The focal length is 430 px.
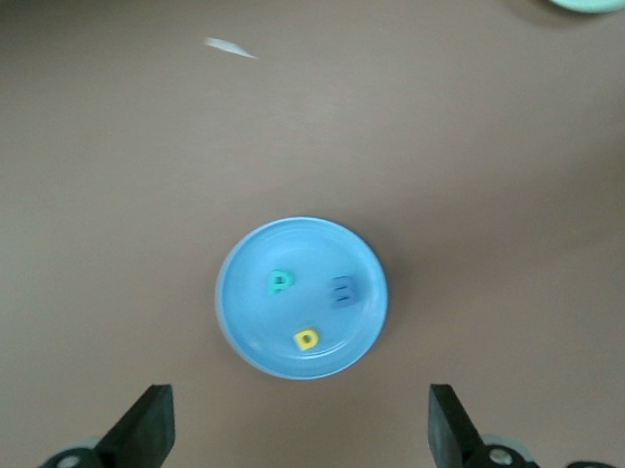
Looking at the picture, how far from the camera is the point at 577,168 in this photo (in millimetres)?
508

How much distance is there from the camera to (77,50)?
496 millimetres

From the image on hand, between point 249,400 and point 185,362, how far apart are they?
9.5 cm

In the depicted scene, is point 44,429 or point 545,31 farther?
point 44,429

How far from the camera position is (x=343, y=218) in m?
0.520

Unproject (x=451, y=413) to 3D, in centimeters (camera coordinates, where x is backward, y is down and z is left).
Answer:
(-12.6, 5.3, -4.1)

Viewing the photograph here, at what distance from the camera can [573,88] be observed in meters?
0.495

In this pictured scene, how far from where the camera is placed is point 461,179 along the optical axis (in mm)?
512

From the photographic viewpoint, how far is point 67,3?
0.489 meters

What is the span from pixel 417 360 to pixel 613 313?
25.7 centimetres

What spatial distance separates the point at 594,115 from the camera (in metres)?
0.499

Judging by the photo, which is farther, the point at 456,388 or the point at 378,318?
the point at 456,388

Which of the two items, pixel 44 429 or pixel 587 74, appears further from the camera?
pixel 44 429

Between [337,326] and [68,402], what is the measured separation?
35.3cm

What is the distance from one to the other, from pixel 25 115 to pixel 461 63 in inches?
19.97

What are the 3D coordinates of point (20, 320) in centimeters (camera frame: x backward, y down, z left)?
(-54.2, 10.5, 35.7)

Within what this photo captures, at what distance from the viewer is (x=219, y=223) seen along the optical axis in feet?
1.716

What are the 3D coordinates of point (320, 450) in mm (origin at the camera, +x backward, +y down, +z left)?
(-563, 282, -11)

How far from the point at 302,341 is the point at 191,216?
0.662 feet

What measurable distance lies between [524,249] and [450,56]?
0.250 m

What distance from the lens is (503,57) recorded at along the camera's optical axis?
0.491 metres
